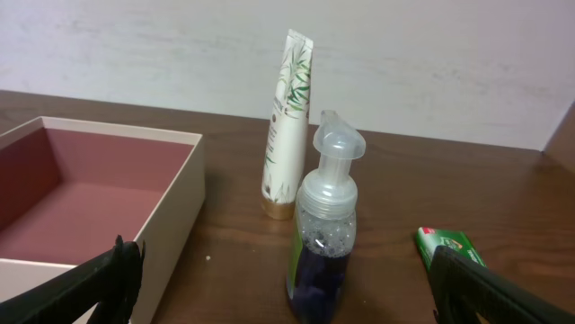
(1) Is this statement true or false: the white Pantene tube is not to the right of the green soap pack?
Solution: True.
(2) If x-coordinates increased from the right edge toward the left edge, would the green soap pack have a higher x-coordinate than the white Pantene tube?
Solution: No.
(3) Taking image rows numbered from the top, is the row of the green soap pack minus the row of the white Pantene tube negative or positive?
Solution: Positive.
